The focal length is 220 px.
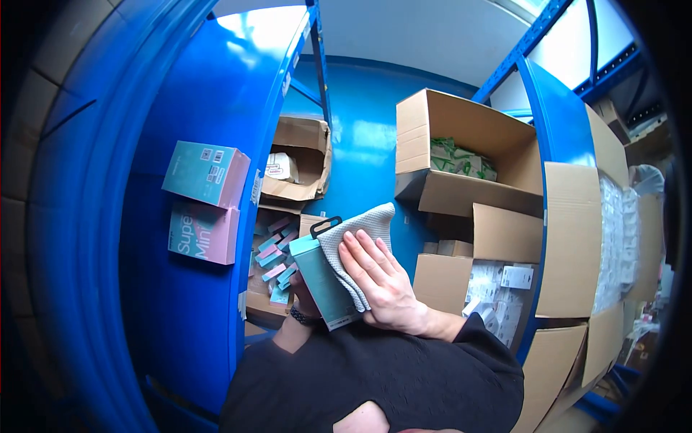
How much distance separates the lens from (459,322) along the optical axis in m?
0.359

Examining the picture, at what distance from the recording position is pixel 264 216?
55.93 inches

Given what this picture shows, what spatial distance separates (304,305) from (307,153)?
3.886 ft

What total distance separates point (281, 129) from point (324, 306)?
1152 millimetres

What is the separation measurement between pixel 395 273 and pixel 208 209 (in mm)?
368

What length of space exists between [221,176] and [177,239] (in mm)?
188

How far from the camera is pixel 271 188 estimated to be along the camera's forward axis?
1267 millimetres

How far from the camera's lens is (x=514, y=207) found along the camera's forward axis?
86.3 cm

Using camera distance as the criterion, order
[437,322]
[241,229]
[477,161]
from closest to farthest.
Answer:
[437,322] < [241,229] < [477,161]

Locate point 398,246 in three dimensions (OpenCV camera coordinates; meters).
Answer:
(0.422, 0.228, 1.533)

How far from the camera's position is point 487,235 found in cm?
85.4

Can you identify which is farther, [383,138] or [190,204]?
[383,138]

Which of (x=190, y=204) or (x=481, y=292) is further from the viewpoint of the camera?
(x=481, y=292)

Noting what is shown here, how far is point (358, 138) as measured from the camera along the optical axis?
1.549 metres

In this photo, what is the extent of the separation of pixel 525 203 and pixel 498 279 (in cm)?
41.2

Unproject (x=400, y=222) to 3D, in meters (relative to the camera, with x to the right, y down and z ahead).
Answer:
(0.423, 0.055, 1.490)

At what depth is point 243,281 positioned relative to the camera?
448 millimetres

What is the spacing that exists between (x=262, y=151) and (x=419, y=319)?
45.5 cm

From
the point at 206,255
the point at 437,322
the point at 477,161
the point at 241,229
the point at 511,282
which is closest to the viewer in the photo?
the point at 437,322

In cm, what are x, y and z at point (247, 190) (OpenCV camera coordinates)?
(-19.2, -5.0, 44.5)

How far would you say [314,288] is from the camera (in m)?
0.307

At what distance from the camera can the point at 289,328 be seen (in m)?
0.382

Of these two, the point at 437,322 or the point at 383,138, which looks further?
the point at 383,138
